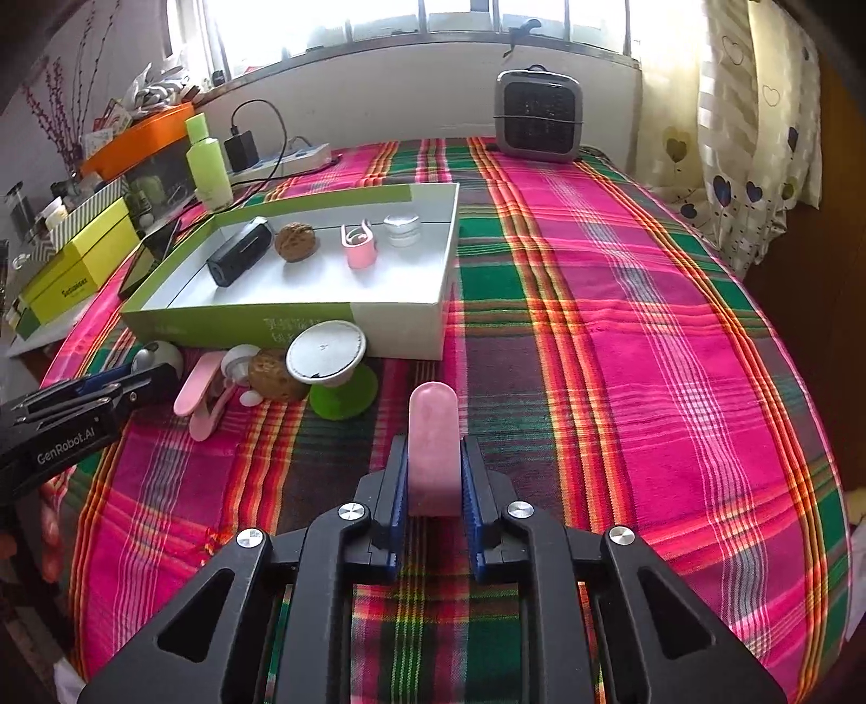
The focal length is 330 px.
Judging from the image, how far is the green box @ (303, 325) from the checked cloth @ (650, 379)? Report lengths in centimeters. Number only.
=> 17.4
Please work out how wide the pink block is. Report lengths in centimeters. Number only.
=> 1.7
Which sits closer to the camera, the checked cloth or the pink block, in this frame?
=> pink block
